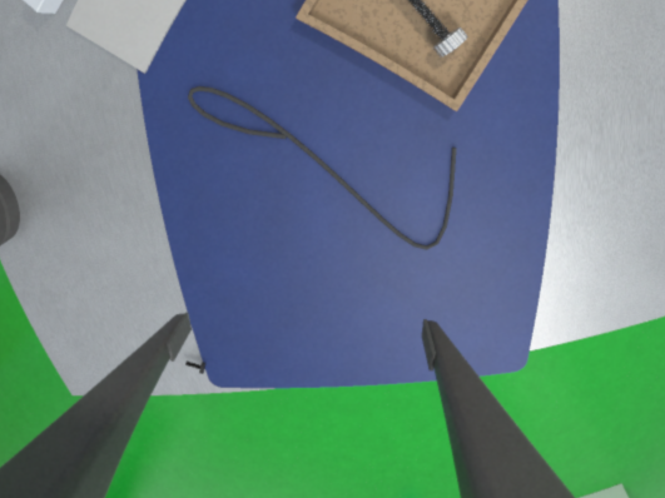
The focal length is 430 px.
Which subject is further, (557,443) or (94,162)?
(557,443)

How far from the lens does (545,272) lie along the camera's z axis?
0.405m

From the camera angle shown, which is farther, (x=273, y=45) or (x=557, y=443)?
(x=557, y=443)

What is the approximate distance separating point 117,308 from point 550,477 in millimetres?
484

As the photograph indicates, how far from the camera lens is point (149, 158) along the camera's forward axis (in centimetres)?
37.3

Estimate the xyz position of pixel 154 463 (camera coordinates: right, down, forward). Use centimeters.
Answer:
(-79.3, 94.6, 161.4)

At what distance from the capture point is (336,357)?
45.7 cm

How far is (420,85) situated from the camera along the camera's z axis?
1.044 feet

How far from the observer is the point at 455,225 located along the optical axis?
0.386 metres

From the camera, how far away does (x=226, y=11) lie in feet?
1.028

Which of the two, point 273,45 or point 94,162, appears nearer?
point 273,45

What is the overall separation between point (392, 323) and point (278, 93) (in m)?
0.252

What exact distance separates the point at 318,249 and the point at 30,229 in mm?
339

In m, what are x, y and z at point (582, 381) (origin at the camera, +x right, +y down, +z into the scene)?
(0.907, 0.489, 1.319)

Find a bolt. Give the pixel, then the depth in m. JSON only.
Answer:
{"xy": [440, 30], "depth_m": 0.294}

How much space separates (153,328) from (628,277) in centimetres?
54.7

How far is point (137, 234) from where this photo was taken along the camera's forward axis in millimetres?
407

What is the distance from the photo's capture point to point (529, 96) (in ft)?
1.085
